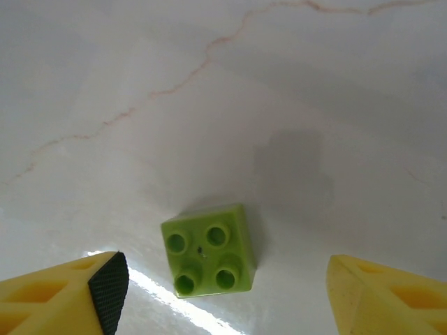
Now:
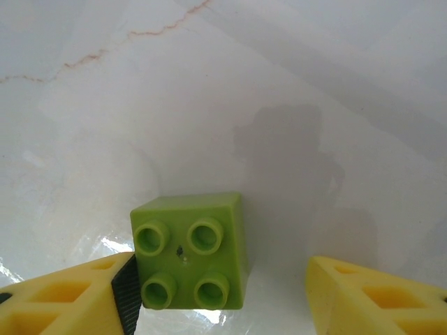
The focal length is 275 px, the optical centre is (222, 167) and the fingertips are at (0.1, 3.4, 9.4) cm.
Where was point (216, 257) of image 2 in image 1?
[226, 250]
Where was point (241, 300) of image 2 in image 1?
[249, 282]
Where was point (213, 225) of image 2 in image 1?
[222, 226]
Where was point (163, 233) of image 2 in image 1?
[186, 237]
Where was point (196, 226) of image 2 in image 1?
[209, 228]
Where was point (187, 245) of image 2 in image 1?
[204, 244]
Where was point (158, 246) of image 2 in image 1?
[184, 247]
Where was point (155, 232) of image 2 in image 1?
[180, 236]
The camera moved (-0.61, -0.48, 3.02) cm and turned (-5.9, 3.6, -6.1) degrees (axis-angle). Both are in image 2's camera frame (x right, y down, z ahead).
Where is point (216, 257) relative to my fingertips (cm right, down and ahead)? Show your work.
Match in image 1: (226, 250)
Lens distortion: small
Corrected for the turn = (226, 250) rotated by (5.9, -3.6, 6.1) degrees = (202, 219)
Disparity in y = 219 - 257 = -38 px
Pixels from centre = 219 - 167 = 52 px
Depth = (focal length × move down - pixels from centre × move ahead) / disparity = (275 × (-0.48) - 52 × 3.02) / (-38) = (-132 - 157.04) / (-38) = -289.04 / (-38) = 7.6 cm
Right of the camera = (x - centre x) × depth / focal length = (216 - 222) × 7.6 / 275 = -0.2 cm
Down from the camera = (y - centre y) × depth / focal length = (257 - 167) × 7.6 / 275 = 2.5 cm
Offset = (right, down, depth) - fingertips = (-0.2, 2.5, 7.6) - (0.1, 3.4, 9.4) = (-0.3, -0.9, -1.8) cm
If I closed now, would that point be between the fingertips? maybe
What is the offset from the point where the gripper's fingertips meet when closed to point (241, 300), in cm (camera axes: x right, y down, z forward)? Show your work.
Match in image 1: (249, 282)
Lens distortion: small
Corrected for the turn = (249, 282) rotated by (5.9, -3.6, 6.1) degrees = (221, 251)
Disparity in y = 251 - 300 = -49 px
Pixels from centre = 251 - 167 = 84 px
Depth = (focal length × move down - pixels from centre × move ahead) / disparity = (275 × (-0.48) - 84 × 3.02) / (-49) = (-132 - 253.68) / (-49) = -385.68 / (-49) = 7.9 cm
Right of the camera = (x - centre x) × depth / focal length = (241 - 222) × 7.9 / 275 = 0.5 cm
Down from the camera = (y - centre y) × depth / focal length = (300 - 167) × 7.9 / 275 = 3.8 cm
Offset = (right, down, depth) - fingertips = (0.5, 3.8, 7.9) - (0.1, 3.4, 9.4) = (0.4, 0.4, -1.5) cm
If I closed now, would that point be between the fingertips? yes
